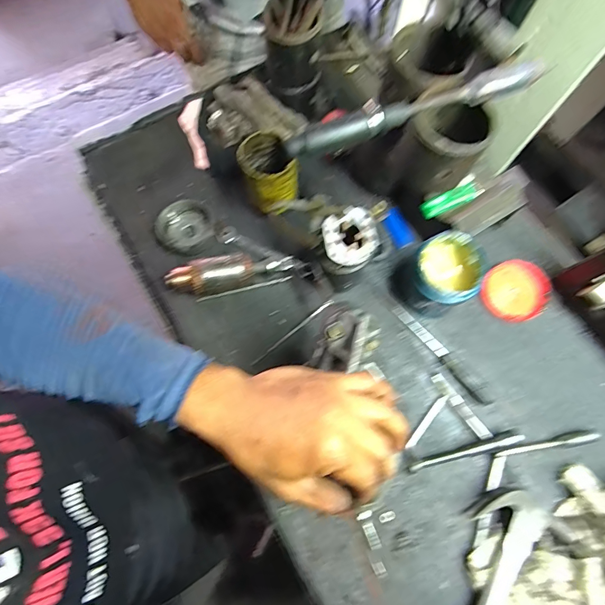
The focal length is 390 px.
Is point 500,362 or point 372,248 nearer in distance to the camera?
point 372,248

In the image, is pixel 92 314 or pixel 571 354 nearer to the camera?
pixel 92 314

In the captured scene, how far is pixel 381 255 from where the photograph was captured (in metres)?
0.52

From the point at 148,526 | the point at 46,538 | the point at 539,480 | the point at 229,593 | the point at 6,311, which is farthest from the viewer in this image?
the point at 229,593

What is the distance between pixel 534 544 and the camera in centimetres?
48.1

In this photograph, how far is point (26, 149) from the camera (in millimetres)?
2023

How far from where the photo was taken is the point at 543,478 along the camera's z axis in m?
0.53

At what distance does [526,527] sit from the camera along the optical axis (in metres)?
0.49

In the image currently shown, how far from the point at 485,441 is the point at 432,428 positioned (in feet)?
0.22

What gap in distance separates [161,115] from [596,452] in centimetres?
84.6

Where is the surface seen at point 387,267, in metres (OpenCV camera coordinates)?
(0.131, -0.054, 0.605)

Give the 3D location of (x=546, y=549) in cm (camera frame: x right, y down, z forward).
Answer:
(29.8, 30.2, 48.2)

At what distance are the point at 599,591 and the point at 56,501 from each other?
569 millimetres

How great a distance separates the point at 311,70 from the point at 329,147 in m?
0.26

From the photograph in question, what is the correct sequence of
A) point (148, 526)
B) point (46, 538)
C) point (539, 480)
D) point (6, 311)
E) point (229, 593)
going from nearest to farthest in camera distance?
1. point (46, 538)
2. point (6, 311)
3. point (148, 526)
4. point (539, 480)
5. point (229, 593)

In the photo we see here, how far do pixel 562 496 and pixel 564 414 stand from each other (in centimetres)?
10.5

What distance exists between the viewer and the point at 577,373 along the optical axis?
564 mm

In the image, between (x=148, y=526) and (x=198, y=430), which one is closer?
(x=198, y=430)

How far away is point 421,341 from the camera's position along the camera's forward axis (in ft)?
1.89

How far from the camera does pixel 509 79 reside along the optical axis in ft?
1.31

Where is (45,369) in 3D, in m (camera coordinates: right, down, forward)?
(-0.192, 0.050, 0.294)

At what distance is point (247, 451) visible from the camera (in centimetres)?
27.3

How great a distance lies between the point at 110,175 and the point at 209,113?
0.642ft
